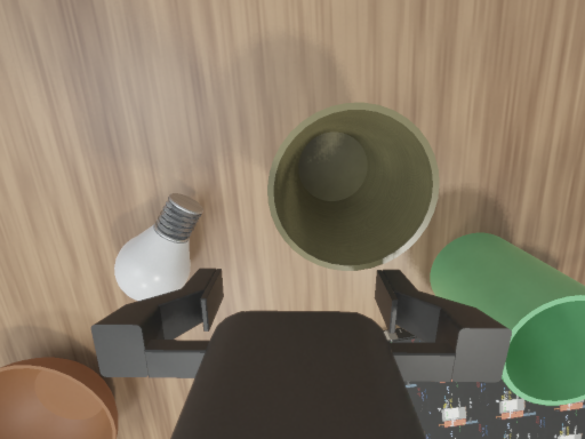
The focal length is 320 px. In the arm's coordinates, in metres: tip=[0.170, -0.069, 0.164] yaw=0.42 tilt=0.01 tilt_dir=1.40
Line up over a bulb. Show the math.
Bulb: at (159, 252)
Where the gripper would land: (298, 219)
Gap right in the image ≈ -0.094 m
Gap up in the image ≈ -0.011 m
Image right, in the arm's axes = (cos(yaw), sin(yaw)) = (cos(0.42), sin(0.42)) = (0.913, 0.408)
Image up, in the arm's axes = (-sin(yaw), cos(yaw)) = (-0.408, 0.913)
Move = gap right * image right + gap up * image up = -0.094 * (0.913, 0.408) + (-0.011) * (-0.408, 0.913) = (-0.081, -0.048) m
Target = tip + move = (0.170, -0.069) + (-0.081, -0.048) = (0.089, -0.117) m
Distance to move = sqrt((-0.081)^2 + (-0.048)^2) = 0.094 m
Lined up before the move (within 0.02 m)? 0.094 >= 0.02, so no
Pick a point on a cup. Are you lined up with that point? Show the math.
Cup: at (353, 186)
Where the gripper would land: (298, 219)
Gap right in the image ≈ 0.041 m
Gap up in the image ≈ 0.026 m
Image right, in the arm's axes = (cos(yaw), sin(yaw)) = (cos(0.42), sin(0.42)) = (0.913, 0.408)
Image up, in the arm's axes = (-sin(yaw), cos(yaw)) = (-0.408, 0.913)
Move = gap right * image right + gap up * image up = 0.041 * (0.913, 0.408) + 0.026 * (-0.408, 0.913) = (0.027, 0.040) m
Target = tip + move = (0.170, -0.069) + (0.027, 0.040) = (0.197, -0.029) m
Distance to move = sqrt(0.027^2 + 0.040^2) = 0.048 m
Lined up (within 0.02 m)? 0.048 >= 0.02, so no
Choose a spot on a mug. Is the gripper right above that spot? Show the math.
Mug: at (514, 300)
Where the gripper would land: (298, 219)
Gap right in the image ≈ 0.119 m
Gap up in the image ≈ -0.020 m
Image right, in the arm's axes = (cos(yaw), sin(yaw)) = (cos(0.42), sin(0.42)) = (0.913, 0.408)
Image up, in the arm's axes = (-sin(yaw), cos(yaw)) = (-0.408, 0.913)
Move = gap right * image right + gap up * image up = 0.119 * (0.913, 0.408) + (-0.020) * (-0.408, 0.913) = (0.117, 0.030) m
Target = tip + move = (0.170, -0.069) + (0.117, 0.030) = (0.287, -0.039) m
Distance to move = sqrt(0.117^2 + 0.030^2) = 0.121 m
Lined up (within 0.02 m)? 0.121 >= 0.02, so no
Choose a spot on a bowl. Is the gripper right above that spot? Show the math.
Bowl: at (55, 401)
Where the gripper would land: (298, 219)
Gap right in the image ≈ -0.229 m
Gap up in the image ≈ -0.179 m
Image right, in the arm's axes = (cos(yaw), sin(yaw)) = (cos(0.42), sin(0.42)) = (0.913, 0.408)
Image up, in the arm's axes = (-sin(yaw), cos(yaw)) = (-0.408, 0.913)
Move = gap right * image right + gap up * image up = -0.229 * (0.913, 0.408) + (-0.179) * (-0.408, 0.913) = (-0.136, -0.257) m
Target = tip + move = (0.170, -0.069) + (-0.136, -0.257) = (0.034, -0.326) m
Distance to move = sqrt((-0.136)^2 + (-0.257)^2) = 0.291 m
Lined up (within 0.02 m)? 0.291 >= 0.02, so no
